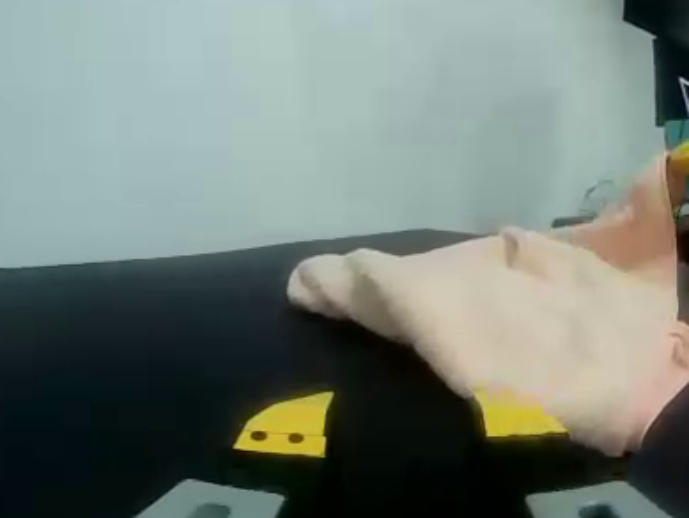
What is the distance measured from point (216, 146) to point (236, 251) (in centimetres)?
17.9

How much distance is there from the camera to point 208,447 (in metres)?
0.137

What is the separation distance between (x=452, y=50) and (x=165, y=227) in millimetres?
739

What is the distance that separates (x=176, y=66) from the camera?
1.711ft

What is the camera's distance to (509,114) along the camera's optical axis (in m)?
0.907

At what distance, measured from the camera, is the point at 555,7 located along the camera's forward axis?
0.919m

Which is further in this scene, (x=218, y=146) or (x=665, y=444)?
(x=218, y=146)

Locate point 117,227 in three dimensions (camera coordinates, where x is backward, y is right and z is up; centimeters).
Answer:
(-53.0, -37.3, 4.2)

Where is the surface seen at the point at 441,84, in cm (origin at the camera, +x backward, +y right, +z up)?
(-78.5, 21.6, 40.6)

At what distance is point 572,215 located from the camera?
3.796 ft

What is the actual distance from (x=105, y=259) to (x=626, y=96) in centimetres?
196.5

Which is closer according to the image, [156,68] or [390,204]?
[156,68]

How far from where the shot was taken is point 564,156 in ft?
3.503

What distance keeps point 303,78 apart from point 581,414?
674mm

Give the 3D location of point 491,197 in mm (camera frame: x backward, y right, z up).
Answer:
(-933, 387, 161)

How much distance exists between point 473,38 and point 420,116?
0.292 metres

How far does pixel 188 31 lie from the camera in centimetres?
51.4

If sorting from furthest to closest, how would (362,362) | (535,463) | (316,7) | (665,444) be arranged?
1. (316,7)
2. (362,362)
3. (665,444)
4. (535,463)

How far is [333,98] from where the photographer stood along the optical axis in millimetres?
677

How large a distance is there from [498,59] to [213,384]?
1.014 meters

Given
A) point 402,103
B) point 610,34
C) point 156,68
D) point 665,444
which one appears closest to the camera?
point 665,444

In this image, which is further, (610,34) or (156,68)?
(610,34)

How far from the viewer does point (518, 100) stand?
2.998 feet
